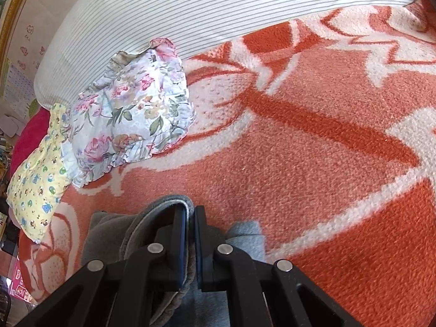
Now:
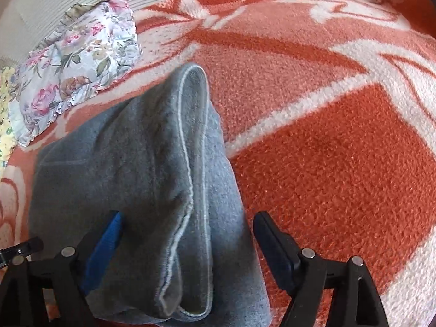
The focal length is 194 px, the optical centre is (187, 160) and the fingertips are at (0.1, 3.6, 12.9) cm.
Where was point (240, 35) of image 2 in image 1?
[296, 108]
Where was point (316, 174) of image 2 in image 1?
[338, 295]
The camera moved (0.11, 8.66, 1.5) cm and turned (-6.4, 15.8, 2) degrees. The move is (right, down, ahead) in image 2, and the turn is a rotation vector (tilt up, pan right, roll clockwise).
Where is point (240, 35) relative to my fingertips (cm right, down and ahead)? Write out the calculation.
Same point in image 1: (296, 108)
Lens distortion: too large to triangulate
Depth ~ 24.7 cm
Right of the camera ~ 8.1 cm
Down from the camera ~ -19.2 cm
From the fingertips = (right, down, depth) - fingertips = (8.1, -19.2, 24.7) - (0.1, 3.6, 12.9) = (8.0, -22.8, 11.8) cm
Would the fingertips close on that exact spot? no
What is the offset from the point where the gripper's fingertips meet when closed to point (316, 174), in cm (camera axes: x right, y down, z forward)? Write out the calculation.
Same point in image 1: (338, 295)
Lens distortion: too large to triangulate
Depth ~ 12.4 cm
Right of the camera ~ 9.8 cm
Down from the camera ~ 1.1 cm
From the fingertips = (right, down, depth) - fingertips = (9.8, 1.1, 12.4) - (0.1, 3.6, 12.9) = (9.7, -2.5, -0.5) cm
Would the fingertips close on that exact spot? no
